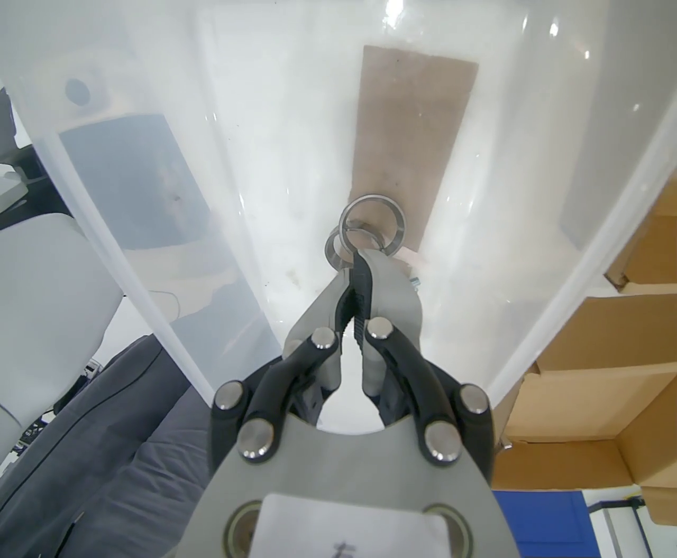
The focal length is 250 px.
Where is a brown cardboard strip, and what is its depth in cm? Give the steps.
Location: (409, 132)
Endpoints: (355, 140), (449, 157)
Size in pixels = √((449 - 355)² + (157 - 140)²) = 96 px
Actual size ≈ 6.0 cm
Depth = focal length · actual size / size in pixels = 250 · 6.0 / 96 = 15.6 cm
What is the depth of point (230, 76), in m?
0.146
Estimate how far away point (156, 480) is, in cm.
45.8
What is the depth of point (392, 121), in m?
0.149
